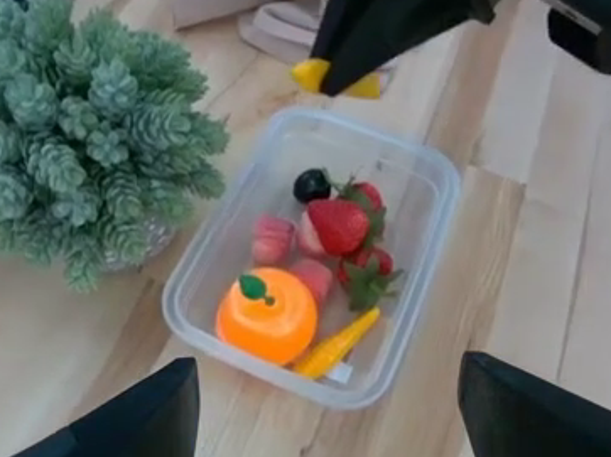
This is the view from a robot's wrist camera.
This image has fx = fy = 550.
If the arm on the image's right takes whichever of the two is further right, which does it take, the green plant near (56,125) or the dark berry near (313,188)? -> the dark berry
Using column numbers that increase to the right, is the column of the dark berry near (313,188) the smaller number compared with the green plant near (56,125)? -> no
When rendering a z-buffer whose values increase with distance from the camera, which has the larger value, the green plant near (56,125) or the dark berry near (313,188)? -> the dark berry
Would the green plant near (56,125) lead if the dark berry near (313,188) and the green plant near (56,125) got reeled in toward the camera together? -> yes
